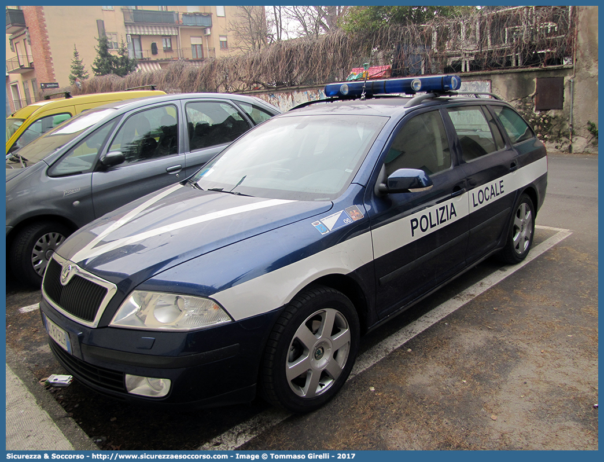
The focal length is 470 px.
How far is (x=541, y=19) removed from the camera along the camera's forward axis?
11.6m

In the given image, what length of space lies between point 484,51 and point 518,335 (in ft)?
37.5

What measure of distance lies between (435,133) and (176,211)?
6.50 feet

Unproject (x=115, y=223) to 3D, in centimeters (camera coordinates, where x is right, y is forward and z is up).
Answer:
(-116, 291, 4)

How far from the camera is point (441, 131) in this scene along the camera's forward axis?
3561 mm

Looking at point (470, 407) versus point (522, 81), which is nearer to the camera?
point (470, 407)

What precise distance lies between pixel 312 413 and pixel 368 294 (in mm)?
754

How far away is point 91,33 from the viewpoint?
168ft

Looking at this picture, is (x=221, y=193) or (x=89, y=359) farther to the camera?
(x=221, y=193)

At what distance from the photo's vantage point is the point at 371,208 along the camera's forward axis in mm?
2855

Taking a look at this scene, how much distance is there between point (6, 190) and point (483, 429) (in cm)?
443

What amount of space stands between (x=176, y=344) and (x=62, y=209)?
310cm

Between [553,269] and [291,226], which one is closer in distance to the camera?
[291,226]

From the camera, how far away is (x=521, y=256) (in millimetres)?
4586

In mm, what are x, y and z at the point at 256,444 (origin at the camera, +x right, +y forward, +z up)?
(-231, 2383, -1084)

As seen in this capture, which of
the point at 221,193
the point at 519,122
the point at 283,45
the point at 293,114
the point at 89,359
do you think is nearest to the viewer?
the point at 89,359

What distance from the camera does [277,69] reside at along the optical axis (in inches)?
704

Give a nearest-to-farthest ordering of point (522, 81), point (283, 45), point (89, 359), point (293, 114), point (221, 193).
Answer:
point (89, 359), point (221, 193), point (293, 114), point (522, 81), point (283, 45)

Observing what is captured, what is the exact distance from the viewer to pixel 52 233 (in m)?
4.60

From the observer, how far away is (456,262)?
3.63 m

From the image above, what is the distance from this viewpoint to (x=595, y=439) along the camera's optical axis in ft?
7.63

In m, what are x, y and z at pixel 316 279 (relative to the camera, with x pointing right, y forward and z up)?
(0.08, 2.55, -0.27)

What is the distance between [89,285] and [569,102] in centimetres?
1251
